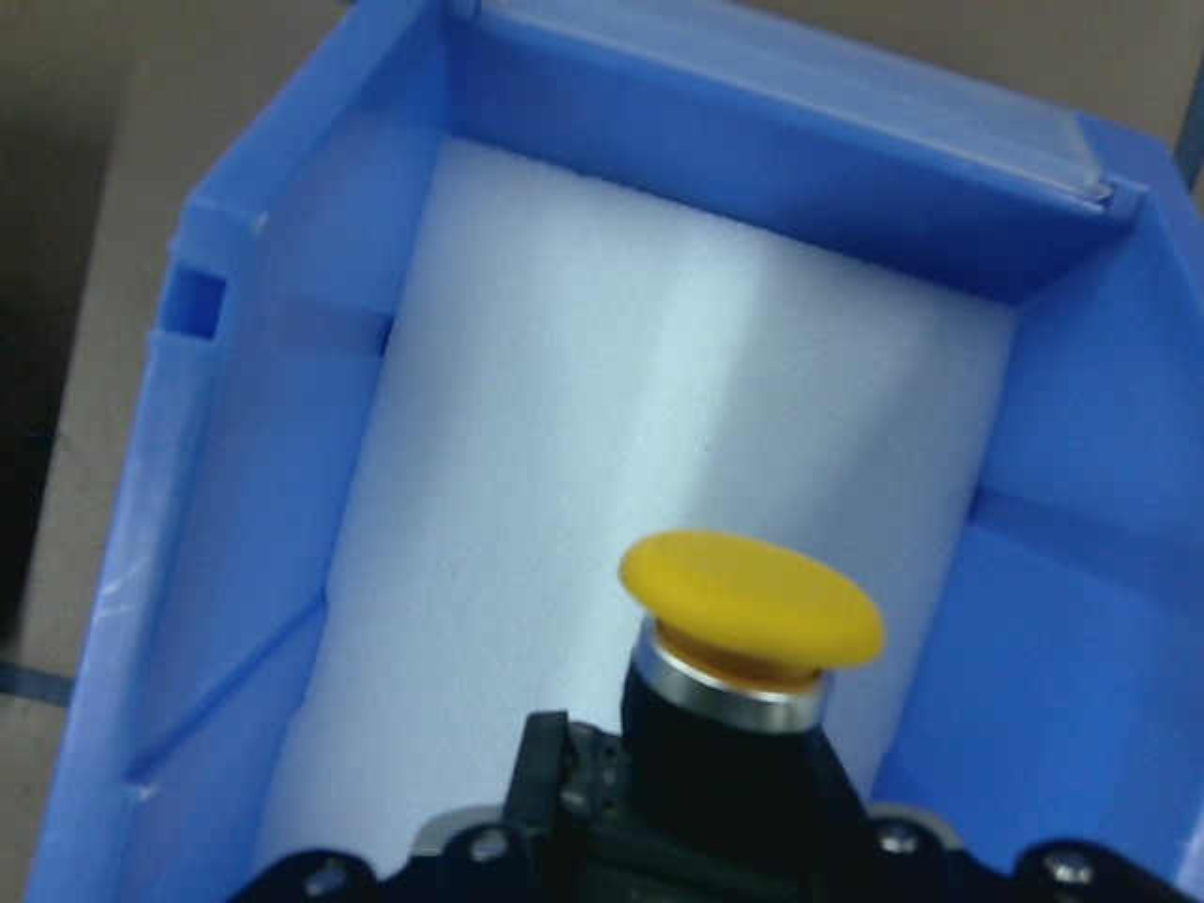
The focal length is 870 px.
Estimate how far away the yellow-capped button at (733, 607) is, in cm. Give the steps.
Real size ≈ 4.2 cm
Endpoints: (621, 574), (877, 651)
Apparent size = sqrt((877 - 621)^2 + (651 - 574)^2) = 267 px
Depth = focal length * real size / apparent size = 870 * 4.2 / 267 = 13.7 cm
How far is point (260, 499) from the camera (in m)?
0.18
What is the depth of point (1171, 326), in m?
0.19
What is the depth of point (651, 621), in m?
0.14
